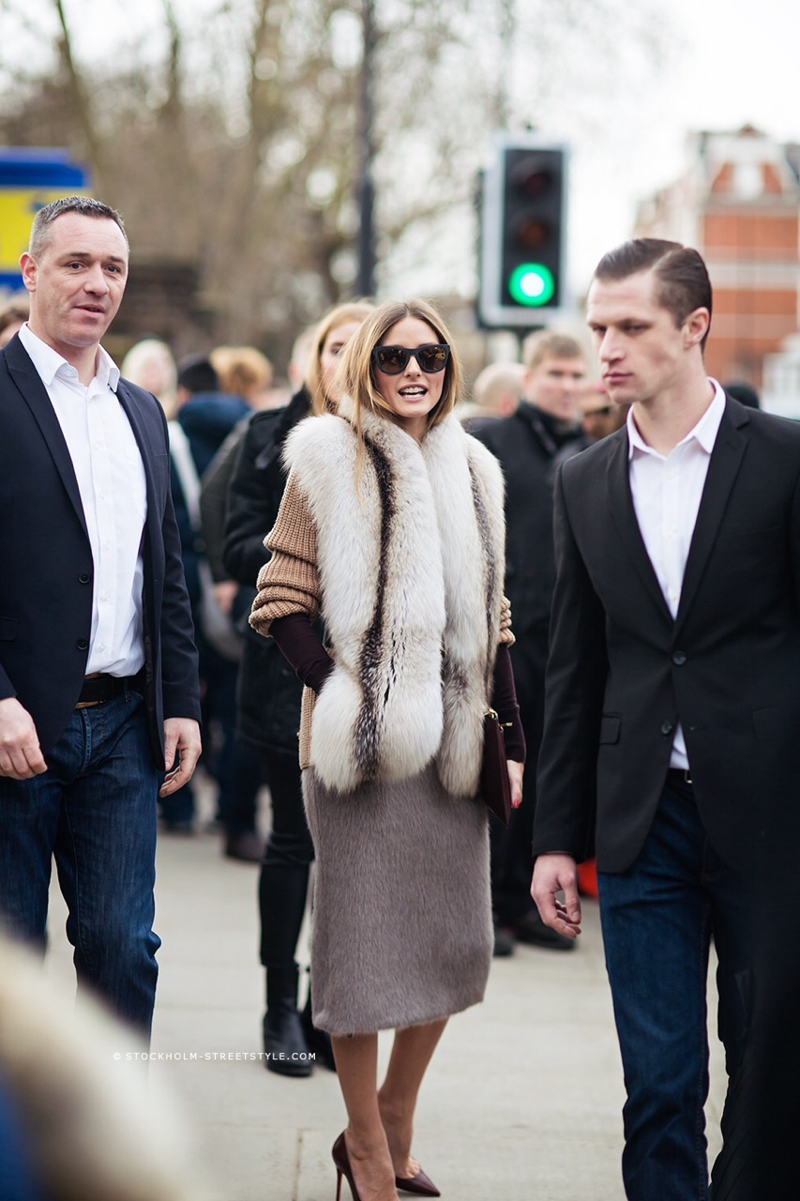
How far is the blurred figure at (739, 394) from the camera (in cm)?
1162.1
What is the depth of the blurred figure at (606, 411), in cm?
1262.4
